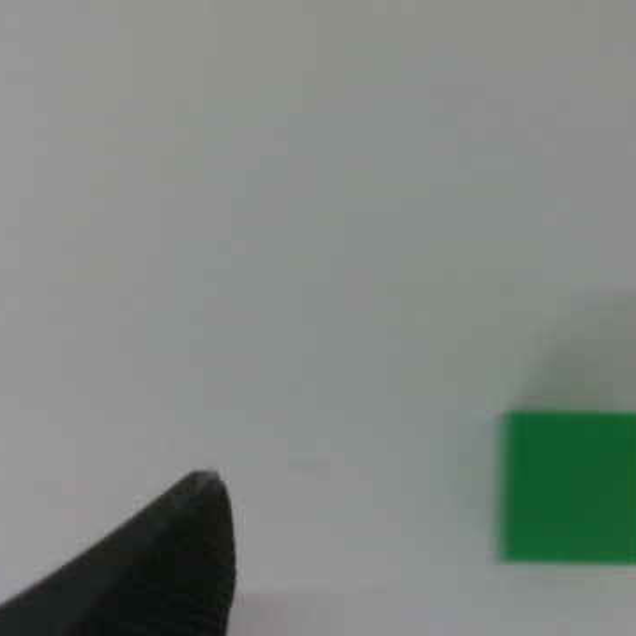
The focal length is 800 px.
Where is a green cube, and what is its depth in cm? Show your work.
Position in the image: (575, 486)
Edges: (574, 561), (577, 411)
Apparent size = sqrt((577 - 574)^2 + (561 - 411)^2) = 150 px
Actual size: about 5.0 cm
Distance = focal length * actual size / apparent size = 800 * 5.0 / 150 = 26.7 cm
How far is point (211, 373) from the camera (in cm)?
32.5
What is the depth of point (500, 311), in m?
0.33
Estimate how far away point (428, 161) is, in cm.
33.4
